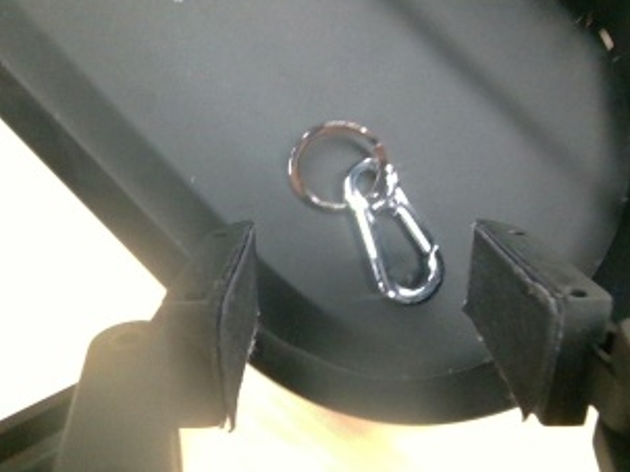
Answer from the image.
I'd like to know the width of the silver carabiner clip at pixel (375, 202).

19 millimeters.

Estimate the actual length of the silver carabiner clip at pixel (375, 202).

51 millimeters.

Depth estimate for the silver carabiner clip at pixel (375, 202), please.

149 millimeters.

